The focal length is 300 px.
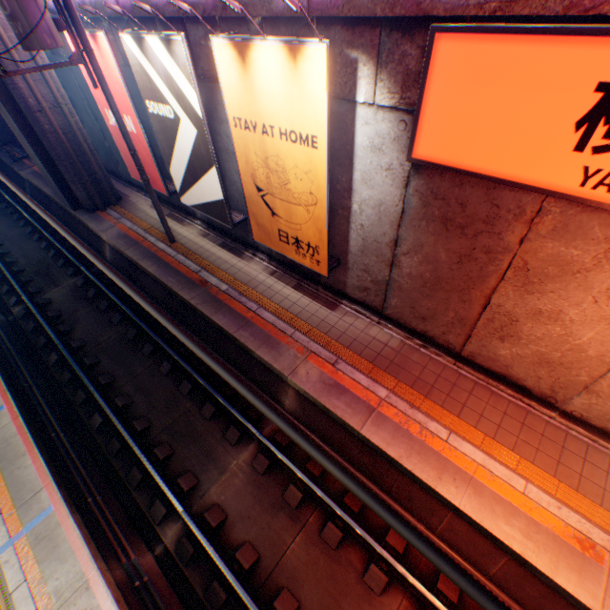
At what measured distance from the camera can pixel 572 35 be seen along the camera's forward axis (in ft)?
10.3

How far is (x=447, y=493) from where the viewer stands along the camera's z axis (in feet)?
17.6

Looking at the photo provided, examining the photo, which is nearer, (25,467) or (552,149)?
(552,149)

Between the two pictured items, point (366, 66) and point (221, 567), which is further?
point (221, 567)

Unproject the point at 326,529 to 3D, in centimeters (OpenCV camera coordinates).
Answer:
(42, 443, 602)

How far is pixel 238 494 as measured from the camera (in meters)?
6.61

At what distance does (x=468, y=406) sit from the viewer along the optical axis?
21.0 ft

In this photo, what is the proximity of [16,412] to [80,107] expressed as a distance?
42.4ft

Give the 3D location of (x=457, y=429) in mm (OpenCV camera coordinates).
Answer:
(3049, 2479, 6078)

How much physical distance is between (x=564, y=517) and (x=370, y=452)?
3.25 meters

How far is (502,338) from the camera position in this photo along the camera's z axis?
5.95 metres

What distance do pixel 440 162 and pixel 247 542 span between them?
7.68 meters

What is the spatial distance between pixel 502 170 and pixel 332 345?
492 centimetres

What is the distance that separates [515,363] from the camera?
240 inches

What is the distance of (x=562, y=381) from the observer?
18.5ft

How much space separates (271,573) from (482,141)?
8.01 metres

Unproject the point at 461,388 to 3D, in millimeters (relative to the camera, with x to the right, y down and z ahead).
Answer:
(3434, 1826, 6680)

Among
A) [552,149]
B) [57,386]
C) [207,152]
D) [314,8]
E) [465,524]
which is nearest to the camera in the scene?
[552,149]

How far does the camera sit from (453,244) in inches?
217

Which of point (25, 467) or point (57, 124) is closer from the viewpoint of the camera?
point (25, 467)

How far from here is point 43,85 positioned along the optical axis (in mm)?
10266

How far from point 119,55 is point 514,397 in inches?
538

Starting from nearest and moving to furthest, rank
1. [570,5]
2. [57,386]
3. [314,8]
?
[570,5] < [314,8] < [57,386]
